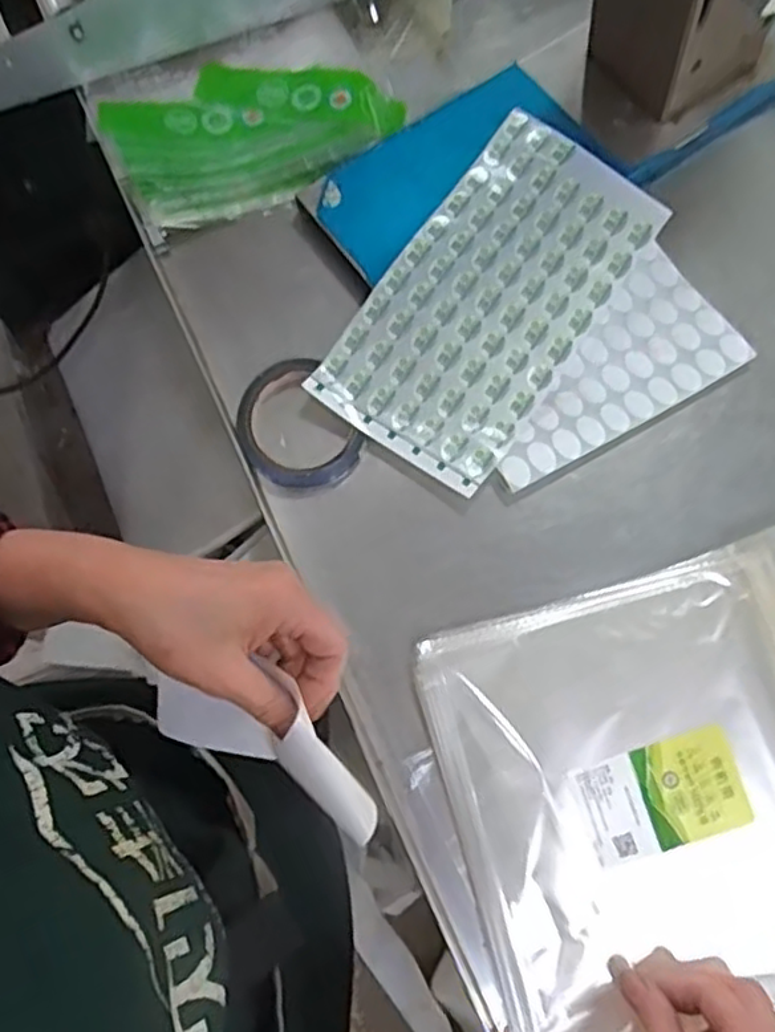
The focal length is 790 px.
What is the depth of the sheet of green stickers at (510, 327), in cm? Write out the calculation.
Endpoints: (591, 154), (383, 447)
Actual size ≈ 25.6 cm
Size in the image = sqrt((591 - 383)^2 + (447 - 154)^2) = 359 px
Distance from the camera = focal length * actual size / size in the image = 790 * 25.6 / 359 = 56.3 cm
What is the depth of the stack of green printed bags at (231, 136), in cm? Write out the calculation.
Endpoints: (131, 197), (402, 103)
Actual size ≈ 21.6 cm
Size in the image = sqrt((402 - 131)^2 + (197 - 103)^2) = 287 px
Distance from the camera = focal length * actual size / size in the image = 790 * 21.6 / 287 = 59.5 cm
